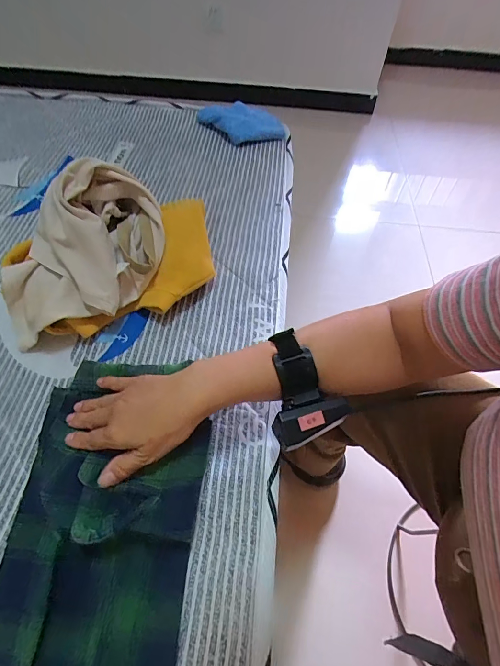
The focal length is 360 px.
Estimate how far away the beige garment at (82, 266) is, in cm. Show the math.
Endpoints: (123, 170), (22, 351)
Physical span ~ 24.5 cm
Apparent span = sqrt((123 - 22)**2 + (351 - 170)**2) = 207 px
Distance from the camera = focal length * physical span / apparent span = 360 * 24.5 / 207 = 42.6 cm
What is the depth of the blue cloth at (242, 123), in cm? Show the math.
Endpoints: (198, 112), (286, 138)
Physical span ~ 18.3 cm
Apparent span = sqrt((286 - 198)**2 + (138 - 112)**2) = 92 px
Distance from the camera = focal length * physical span / apparent span = 360 * 18.3 / 92 = 71.6 cm
